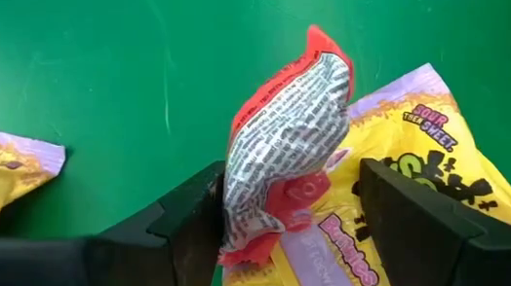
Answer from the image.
<question>Sideways adjustment for the red packet at column 236, row 196 (millimetres)?</question>
<answer>left 17 mm</answer>
<question>Sideways adjustment for the yellow packet at column 480, row 168?
(A) right 55 mm (B) left 55 mm</question>
<answer>A</answer>
<question>distance from camera to the yellow packet at column 480, row 168?
(A) 94 mm (B) 37 mm (C) 59 mm</question>
<answer>A</answer>
